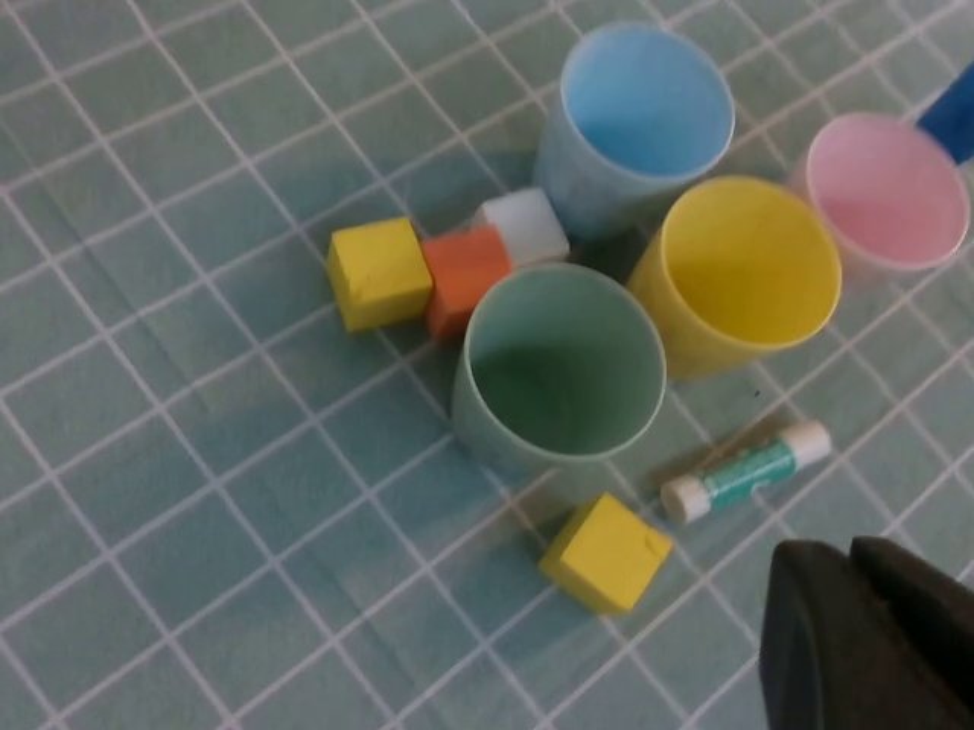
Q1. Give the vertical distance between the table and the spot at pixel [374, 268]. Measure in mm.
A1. around 38 mm

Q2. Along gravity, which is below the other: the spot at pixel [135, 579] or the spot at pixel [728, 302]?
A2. the spot at pixel [135, 579]

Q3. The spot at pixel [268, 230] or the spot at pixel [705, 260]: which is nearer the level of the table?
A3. the spot at pixel [268, 230]

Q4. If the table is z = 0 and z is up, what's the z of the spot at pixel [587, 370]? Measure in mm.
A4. around 38 mm

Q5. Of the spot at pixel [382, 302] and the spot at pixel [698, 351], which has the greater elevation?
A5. the spot at pixel [698, 351]

